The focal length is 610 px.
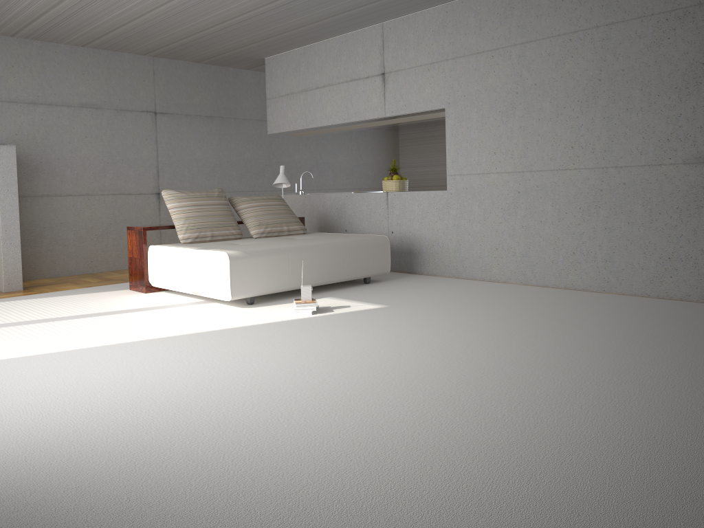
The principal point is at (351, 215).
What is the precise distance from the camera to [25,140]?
791 cm

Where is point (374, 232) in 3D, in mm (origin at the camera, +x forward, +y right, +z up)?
(7925, 291, -226)

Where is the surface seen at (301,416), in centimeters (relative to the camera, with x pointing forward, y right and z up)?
(280, -23, -93)

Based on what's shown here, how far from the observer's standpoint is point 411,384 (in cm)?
321

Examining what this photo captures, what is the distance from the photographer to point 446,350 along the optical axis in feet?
12.7

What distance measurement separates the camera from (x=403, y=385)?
10.5 ft

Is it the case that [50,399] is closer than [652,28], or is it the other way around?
[50,399]

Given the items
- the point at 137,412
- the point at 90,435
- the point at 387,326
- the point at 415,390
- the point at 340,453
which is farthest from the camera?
the point at 387,326

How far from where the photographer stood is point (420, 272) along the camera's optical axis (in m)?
7.39

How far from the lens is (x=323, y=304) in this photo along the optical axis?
561 centimetres

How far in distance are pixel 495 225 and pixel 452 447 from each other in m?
4.41

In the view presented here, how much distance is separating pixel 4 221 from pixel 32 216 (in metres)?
1.11

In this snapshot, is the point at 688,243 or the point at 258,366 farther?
the point at 688,243

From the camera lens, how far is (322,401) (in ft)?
9.81

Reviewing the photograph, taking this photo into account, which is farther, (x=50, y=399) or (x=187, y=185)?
(x=187, y=185)

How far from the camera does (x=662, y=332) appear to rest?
13.7ft

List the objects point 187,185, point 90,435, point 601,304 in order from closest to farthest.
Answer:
1. point 90,435
2. point 601,304
3. point 187,185

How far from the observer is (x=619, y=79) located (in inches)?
219

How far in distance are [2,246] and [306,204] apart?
12.8 feet

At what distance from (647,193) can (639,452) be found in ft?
12.0

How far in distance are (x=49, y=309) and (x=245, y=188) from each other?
4.80 m

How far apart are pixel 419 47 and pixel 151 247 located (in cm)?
384

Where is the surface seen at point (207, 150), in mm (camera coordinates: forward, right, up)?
(9770, -2315, 1036)
